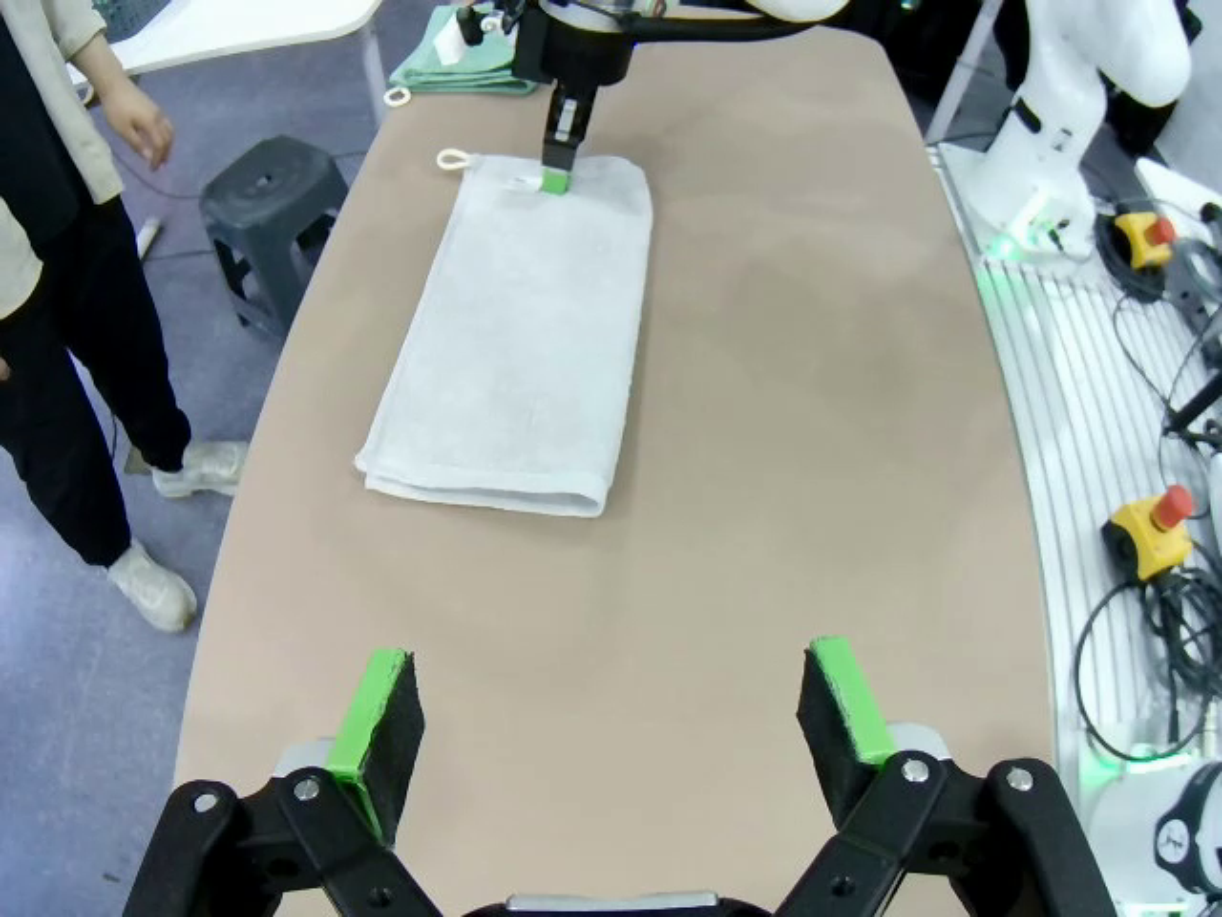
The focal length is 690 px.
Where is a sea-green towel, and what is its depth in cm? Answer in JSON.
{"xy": [482, 71], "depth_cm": 66.7}
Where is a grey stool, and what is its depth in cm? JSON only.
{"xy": [270, 209], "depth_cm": 122.4}
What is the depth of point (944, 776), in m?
0.088
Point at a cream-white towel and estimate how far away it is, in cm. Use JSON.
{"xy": [503, 409], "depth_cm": 49.0}
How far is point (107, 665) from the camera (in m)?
1.210
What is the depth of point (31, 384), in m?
0.733
